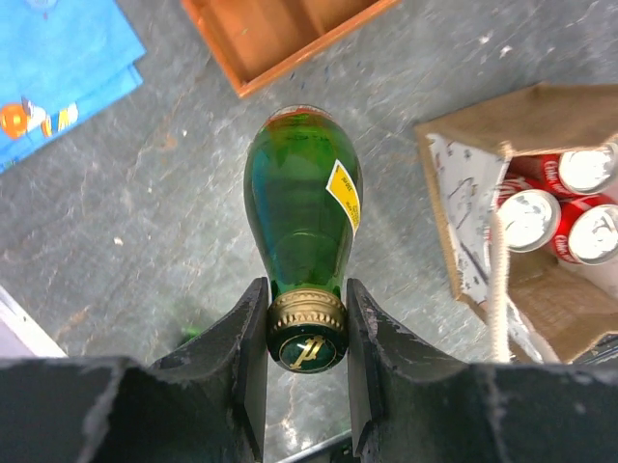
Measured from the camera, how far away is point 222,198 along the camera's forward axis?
0.406m

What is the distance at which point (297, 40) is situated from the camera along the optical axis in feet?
1.167

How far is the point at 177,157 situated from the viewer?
1.279ft

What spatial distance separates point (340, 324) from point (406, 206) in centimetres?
31.9

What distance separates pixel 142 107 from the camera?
37.2cm

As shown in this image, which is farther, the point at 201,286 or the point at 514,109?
the point at 201,286

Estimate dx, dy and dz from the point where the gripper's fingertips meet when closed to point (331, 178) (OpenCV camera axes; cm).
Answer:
(0.9, -4.1, 0.6)

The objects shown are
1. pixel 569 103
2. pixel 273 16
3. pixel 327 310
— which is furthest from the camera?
pixel 273 16

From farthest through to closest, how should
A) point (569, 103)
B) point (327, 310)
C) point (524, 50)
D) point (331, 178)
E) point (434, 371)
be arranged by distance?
point (524, 50) > point (569, 103) > point (331, 178) > point (327, 310) > point (434, 371)

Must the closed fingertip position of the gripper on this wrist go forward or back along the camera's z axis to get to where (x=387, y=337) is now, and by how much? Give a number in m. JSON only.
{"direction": "back", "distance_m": 0.063}

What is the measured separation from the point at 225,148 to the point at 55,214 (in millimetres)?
200

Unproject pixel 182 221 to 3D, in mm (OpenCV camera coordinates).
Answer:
(-145, -10, 412)

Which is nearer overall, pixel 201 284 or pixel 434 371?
pixel 434 371

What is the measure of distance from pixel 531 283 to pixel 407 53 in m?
0.271

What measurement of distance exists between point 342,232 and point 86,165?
13.85 inches

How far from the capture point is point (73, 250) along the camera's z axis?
1.368ft

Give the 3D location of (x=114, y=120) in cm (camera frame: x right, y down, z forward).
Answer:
(-20.1, -11.1, 37.5)

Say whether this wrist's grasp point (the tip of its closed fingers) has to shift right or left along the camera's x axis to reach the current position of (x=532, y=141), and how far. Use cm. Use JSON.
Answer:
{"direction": "right", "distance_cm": 16.4}

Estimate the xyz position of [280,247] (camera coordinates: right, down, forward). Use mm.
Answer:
(-13, 6, 139)

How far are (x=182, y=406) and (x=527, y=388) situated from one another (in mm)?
39

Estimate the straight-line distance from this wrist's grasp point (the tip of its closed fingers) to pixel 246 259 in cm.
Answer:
29.1

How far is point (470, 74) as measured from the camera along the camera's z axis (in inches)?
14.84

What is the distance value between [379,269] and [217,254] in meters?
0.187

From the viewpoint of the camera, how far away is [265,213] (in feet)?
0.496

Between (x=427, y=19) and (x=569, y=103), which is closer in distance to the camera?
(x=569, y=103)

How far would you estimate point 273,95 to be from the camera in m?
0.375

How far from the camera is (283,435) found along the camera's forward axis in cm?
51.6
